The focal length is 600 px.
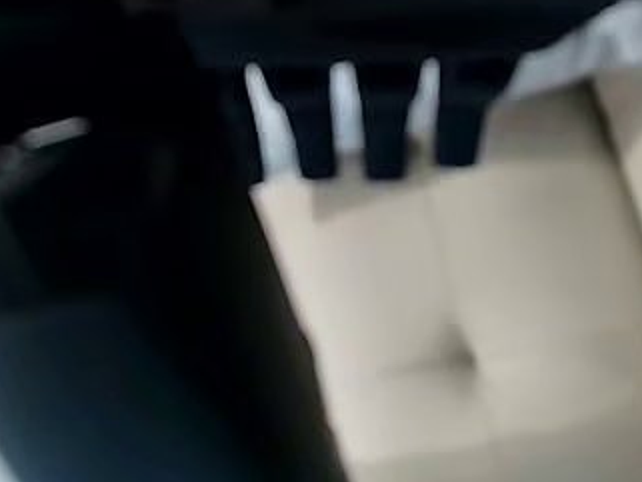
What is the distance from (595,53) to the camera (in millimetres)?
387

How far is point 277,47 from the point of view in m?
0.068

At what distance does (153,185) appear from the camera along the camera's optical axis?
64 mm

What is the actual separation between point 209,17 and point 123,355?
37mm

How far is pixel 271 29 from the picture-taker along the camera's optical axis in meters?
0.065

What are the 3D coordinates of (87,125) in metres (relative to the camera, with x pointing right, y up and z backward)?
(-0.024, 0.012, -0.065)

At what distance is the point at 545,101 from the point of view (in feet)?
1.626

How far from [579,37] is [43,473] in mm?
399

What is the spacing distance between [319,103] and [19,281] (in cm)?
12.5

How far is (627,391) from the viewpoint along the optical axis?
1.431 feet

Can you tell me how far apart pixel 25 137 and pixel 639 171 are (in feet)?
1.616

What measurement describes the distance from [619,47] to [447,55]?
0.366 meters

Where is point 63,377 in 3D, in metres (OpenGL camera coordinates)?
(-0.027, -0.014, -0.069)

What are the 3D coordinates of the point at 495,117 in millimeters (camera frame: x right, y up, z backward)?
(151, 108, -507)

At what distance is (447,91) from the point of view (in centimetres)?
14.7

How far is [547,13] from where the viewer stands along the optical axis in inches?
2.58

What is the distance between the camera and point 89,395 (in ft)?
0.231

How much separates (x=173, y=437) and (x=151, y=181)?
3.1 centimetres
